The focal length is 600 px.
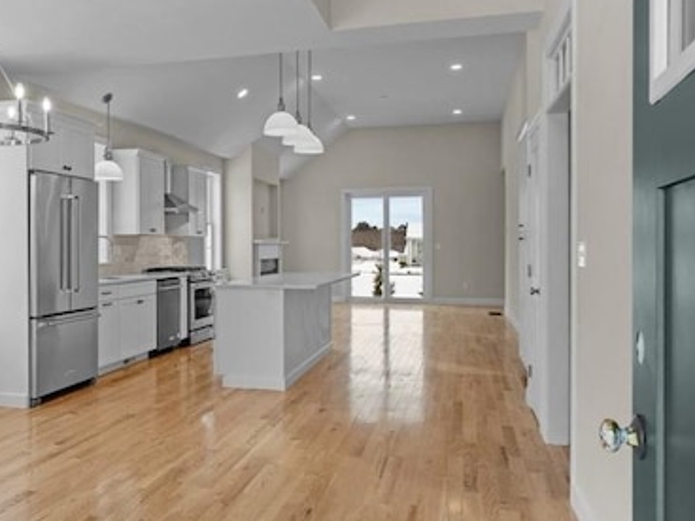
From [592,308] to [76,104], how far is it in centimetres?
589

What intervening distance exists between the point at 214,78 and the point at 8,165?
10.0 ft

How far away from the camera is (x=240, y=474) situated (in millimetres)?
3302

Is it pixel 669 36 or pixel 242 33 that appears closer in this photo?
pixel 669 36

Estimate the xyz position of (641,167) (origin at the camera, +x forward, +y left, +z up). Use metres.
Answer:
(1.13, -0.56, 0.18)

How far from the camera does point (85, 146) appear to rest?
5298 mm

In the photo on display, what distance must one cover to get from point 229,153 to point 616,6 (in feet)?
27.4

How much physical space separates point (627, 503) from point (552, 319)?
1.78 meters

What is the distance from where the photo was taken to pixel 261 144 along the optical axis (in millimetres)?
10515

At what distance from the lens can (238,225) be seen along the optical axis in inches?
398

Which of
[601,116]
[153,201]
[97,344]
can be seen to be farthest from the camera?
[153,201]

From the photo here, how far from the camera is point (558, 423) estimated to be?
378cm

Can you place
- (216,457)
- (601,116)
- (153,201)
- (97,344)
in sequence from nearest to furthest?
(601,116), (216,457), (97,344), (153,201)

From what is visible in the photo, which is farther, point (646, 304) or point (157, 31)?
point (157, 31)

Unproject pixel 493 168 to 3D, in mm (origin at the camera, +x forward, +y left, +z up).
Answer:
(11290, -2786, 1760)

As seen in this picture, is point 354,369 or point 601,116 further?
point 354,369

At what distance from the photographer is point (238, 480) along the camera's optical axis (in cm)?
323

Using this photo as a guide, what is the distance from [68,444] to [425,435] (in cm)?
227

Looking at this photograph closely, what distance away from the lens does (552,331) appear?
3717mm

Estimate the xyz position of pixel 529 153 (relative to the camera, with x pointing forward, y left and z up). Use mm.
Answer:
(4440, -1366, 806)

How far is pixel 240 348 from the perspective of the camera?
17.0 feet

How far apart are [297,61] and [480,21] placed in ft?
11.7

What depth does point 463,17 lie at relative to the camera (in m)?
4.08
